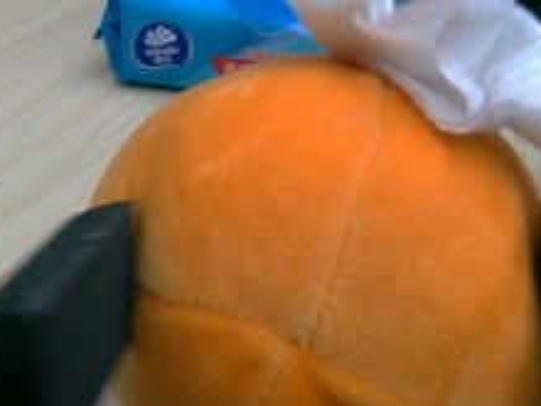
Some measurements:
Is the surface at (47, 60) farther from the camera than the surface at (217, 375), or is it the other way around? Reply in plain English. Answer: For the surface at (47, 60) versus the surface at (217, 375), the deeper object is the surface at (47, 60).
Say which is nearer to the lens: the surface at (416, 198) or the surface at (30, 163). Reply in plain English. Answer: Comparing the surface at (416, 198) with the surface at (30, 163), the nearer to the camera is the surface at (416, 198).
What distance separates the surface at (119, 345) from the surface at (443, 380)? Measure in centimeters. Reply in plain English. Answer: A straight line from the surface at (119, 345) to the surface at (443, 380) would be 5.0 centimetres long.
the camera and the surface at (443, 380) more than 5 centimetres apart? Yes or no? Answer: Yes.
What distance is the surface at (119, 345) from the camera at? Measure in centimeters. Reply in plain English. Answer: Measured from the camera, the surface at (119, 345) is 8.4 centimetres away.
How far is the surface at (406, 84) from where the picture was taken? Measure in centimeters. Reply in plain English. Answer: The surface at (406, 84) lies at roughly 8.8 centimetres from the camera.
